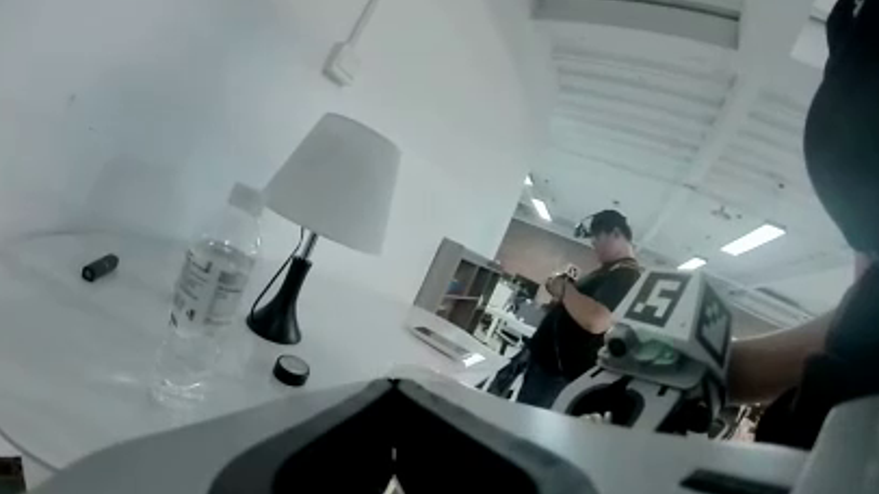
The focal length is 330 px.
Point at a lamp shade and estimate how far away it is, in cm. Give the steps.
Pixel: (336, 185)
Opposite edges: (316, 233), (369, 129)
Size in pixels = √((369 - 316)² + (233 - 129)²) = 117 px
Real size ≈ 16.7 cm
Distance = focal length · real size / size in pixels = 330 · 16.7 / 117 = 47.1 cm
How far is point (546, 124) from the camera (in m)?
2.447
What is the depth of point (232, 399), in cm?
32.0
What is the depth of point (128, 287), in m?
0.408
